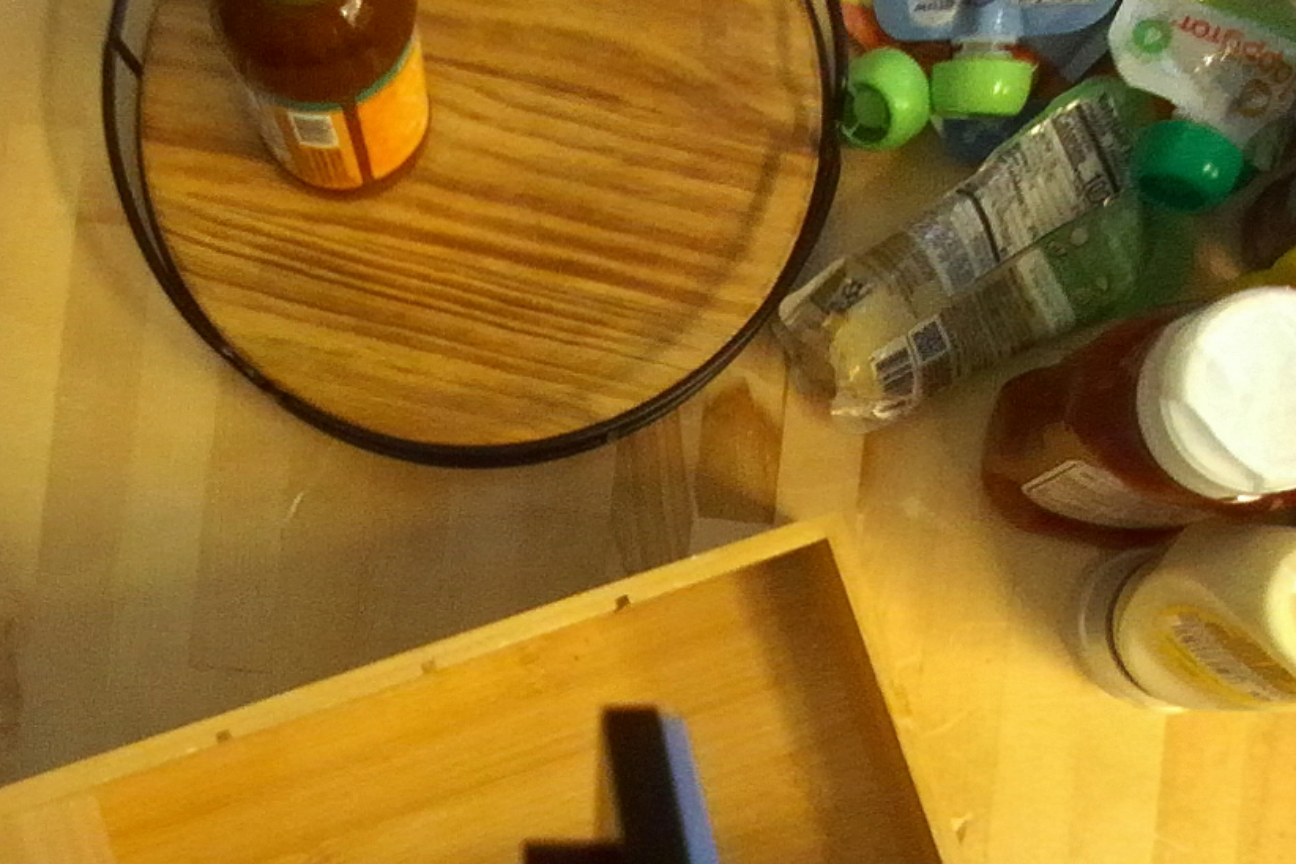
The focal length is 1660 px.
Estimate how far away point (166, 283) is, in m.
0.55
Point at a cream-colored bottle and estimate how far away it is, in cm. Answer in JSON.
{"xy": [1254, 620], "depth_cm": 44.0}
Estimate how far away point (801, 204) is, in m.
0.55
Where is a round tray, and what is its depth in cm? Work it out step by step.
Position in the image: (486, 312)
Opposite edges: (106, 118), (833, 118)
Size in the image = 833 - 106 = 727 px
Actual size ≈ 24.4 cm
Distance from the camera = focal length * actual size / size in the image = 1660 * 24.4 / 727 = 55.7 cm
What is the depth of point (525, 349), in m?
0.55
